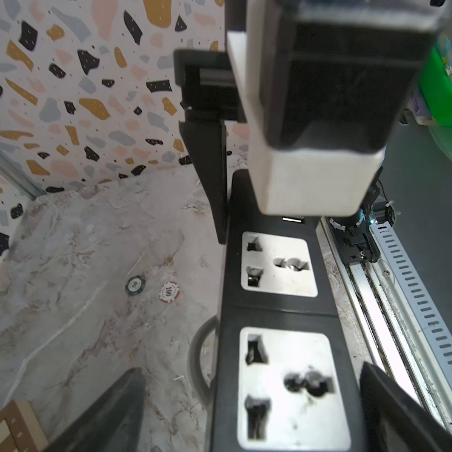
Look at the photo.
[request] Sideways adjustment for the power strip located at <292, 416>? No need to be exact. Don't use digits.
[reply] right one centimetre
